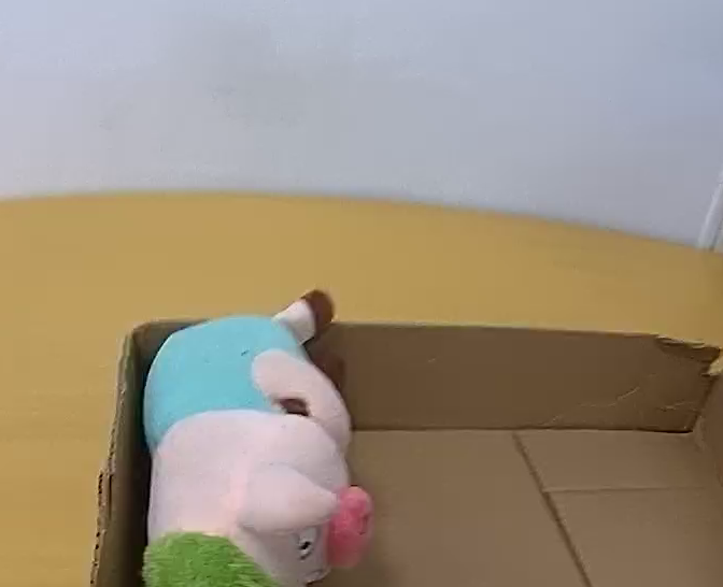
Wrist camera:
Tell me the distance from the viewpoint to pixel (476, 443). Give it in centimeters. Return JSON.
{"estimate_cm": 43.9}
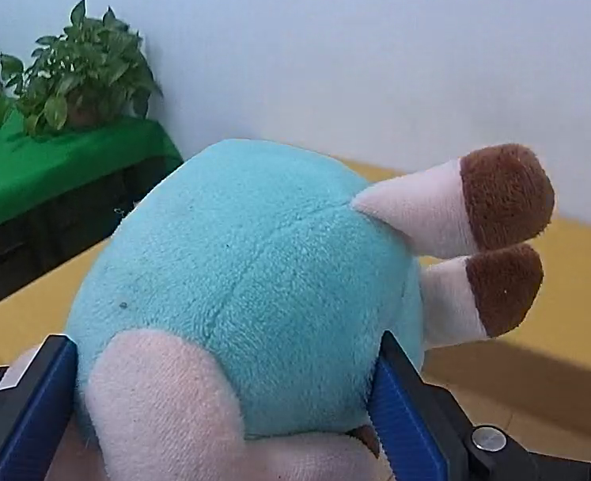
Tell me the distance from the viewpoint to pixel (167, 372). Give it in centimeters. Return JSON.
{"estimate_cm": 8.6}
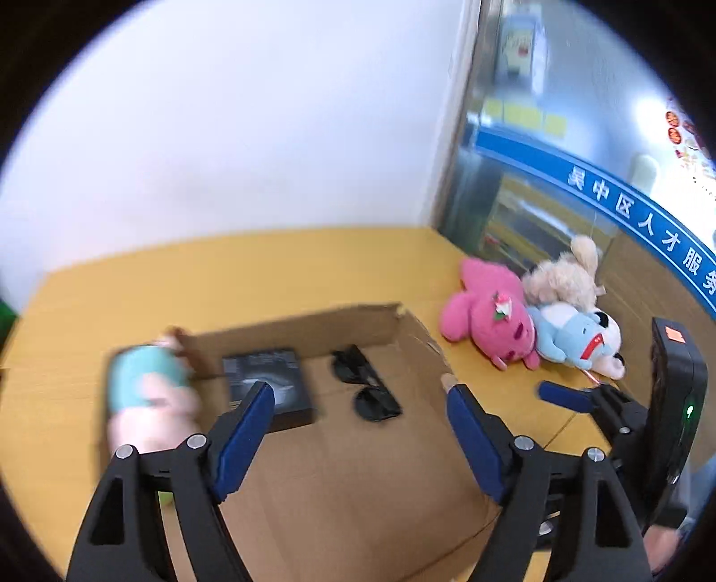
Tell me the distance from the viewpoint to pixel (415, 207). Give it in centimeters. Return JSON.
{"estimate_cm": 91.4}
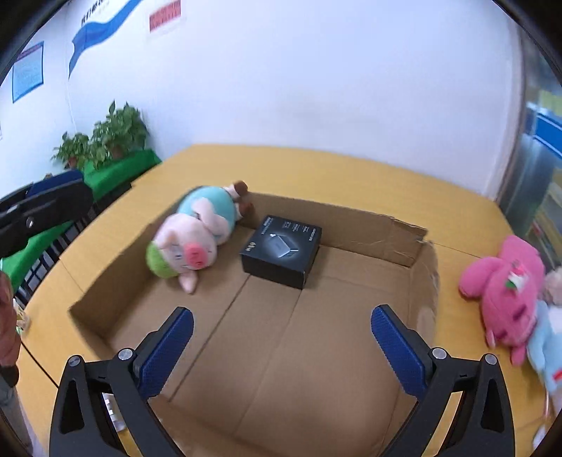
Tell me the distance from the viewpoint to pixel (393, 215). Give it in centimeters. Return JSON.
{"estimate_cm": 44.5}
